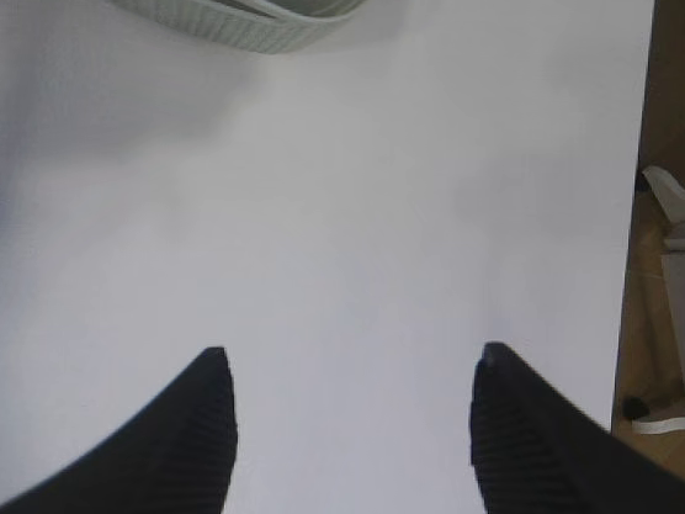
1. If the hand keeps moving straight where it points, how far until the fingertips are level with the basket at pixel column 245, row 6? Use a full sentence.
Projected onto the approach axis, the distance from the fingertips to the basket at pixel column 245, row 6 comes to 0.200 m.
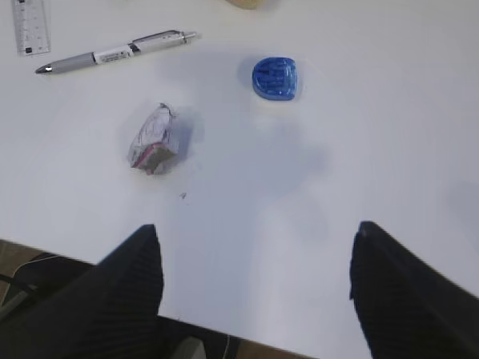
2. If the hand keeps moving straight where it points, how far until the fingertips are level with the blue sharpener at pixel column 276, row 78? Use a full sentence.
Projected onto the approach axis, the distance from the fingertips to the blue sharpener at pixel column 276, row 78 comes to 0.239 m.
